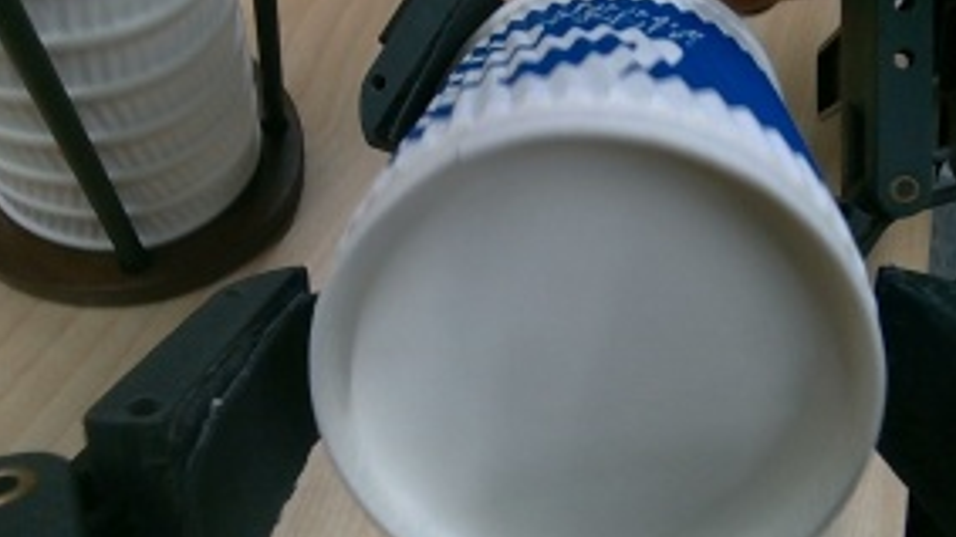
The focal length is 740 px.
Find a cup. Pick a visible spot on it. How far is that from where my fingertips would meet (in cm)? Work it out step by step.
Where the fingertips would meet: at (573, 315), depth ≈ 11.4 cm
Cup: at (596, 349), depth ≈ 6.7 cm
Forward = object depth - fingertip depth = 6.7 - 11.4 = -4.7 cm
Right of the fingertips ≈ -0.2 cm
Down from the fingertips ≈ 0.0 cm
Distance = √(forward² + right² + down²) = √((-4.7)² + (-0.2)² + 0.0²) = 4.7 cm
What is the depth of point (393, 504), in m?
0.076
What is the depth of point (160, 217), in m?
0.203
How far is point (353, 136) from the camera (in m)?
0.263
